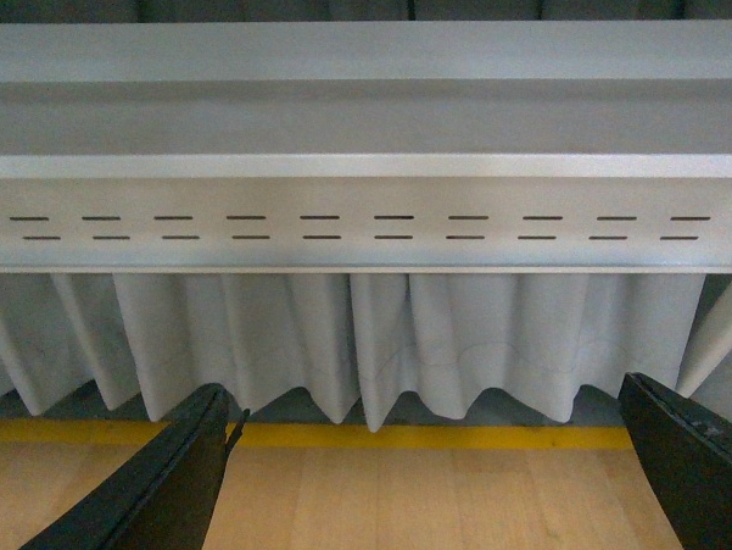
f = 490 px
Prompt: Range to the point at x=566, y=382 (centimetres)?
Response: Approximately 68.2 centimetres.

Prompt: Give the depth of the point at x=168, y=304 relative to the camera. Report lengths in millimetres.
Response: Somewhere near 720 millimetres.

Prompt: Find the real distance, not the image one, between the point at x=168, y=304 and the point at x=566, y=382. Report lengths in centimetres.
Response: Best guess: 58.9 centimetres.

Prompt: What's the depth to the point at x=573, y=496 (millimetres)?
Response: It's roughly 731 millimetres from the lens.

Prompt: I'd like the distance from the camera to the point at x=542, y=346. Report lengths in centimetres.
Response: The point at x=542, y=346 sits about 71.8 centimetres away.

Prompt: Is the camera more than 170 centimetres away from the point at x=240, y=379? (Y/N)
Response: N.

